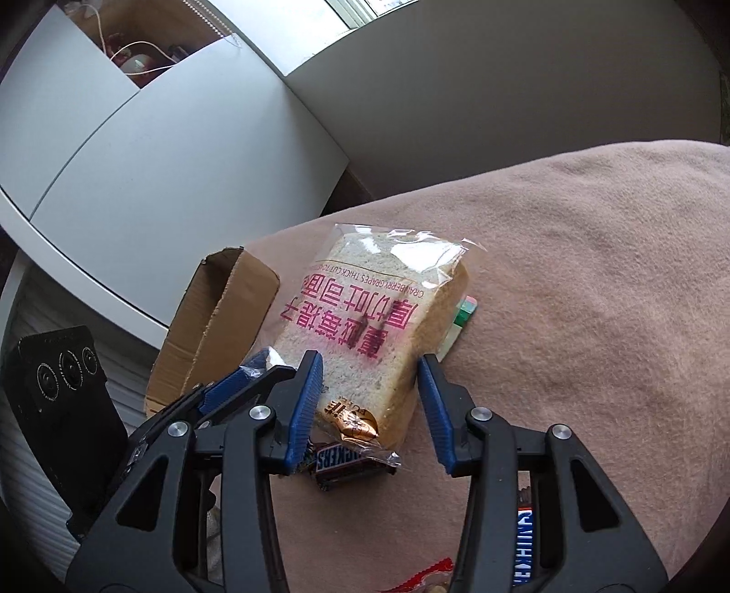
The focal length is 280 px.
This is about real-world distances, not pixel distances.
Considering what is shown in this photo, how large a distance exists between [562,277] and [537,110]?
528 mm

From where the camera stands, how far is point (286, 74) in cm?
54.3

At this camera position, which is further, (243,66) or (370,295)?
(243,66)

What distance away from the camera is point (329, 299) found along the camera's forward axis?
13.8 cm

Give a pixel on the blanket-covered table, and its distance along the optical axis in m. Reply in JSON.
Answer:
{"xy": [593, 319], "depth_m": 0.122}

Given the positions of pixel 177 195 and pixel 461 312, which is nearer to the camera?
pixel 461 312

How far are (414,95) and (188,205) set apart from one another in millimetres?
519

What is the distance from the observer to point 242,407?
4.16 inches

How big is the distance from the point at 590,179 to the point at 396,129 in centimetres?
56.1

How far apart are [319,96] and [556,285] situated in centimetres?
69.2

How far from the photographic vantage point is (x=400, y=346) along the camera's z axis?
0.371 ft

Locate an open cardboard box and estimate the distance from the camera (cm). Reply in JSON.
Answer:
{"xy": [215, 329], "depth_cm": 25.8}

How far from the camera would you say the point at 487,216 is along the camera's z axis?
0.673 feet

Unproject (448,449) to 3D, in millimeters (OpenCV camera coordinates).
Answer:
(23, 44, 67)

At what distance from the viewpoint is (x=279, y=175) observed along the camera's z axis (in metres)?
0.57

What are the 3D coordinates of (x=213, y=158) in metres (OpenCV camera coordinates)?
(-0.294, -0.254, 0.446)

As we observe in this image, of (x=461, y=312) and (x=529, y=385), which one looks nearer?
(x=529, y=385)

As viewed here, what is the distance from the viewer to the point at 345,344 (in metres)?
0.12

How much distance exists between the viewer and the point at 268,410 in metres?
0.08
